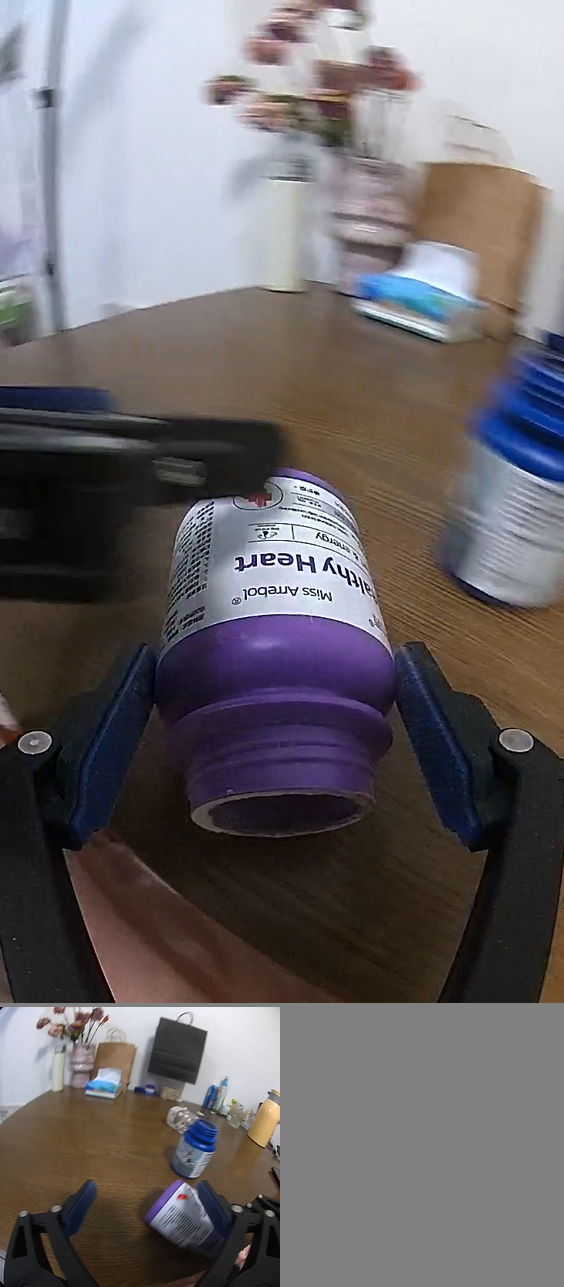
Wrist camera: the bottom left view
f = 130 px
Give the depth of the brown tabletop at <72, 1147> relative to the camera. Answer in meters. 0.235
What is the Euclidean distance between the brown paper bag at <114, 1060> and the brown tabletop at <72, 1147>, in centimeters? 52.6
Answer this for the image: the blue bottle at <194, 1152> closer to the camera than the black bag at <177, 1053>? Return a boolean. True
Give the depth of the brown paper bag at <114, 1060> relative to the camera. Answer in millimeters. 547
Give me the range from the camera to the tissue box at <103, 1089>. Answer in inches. 18.8
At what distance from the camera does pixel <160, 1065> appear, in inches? 21.3
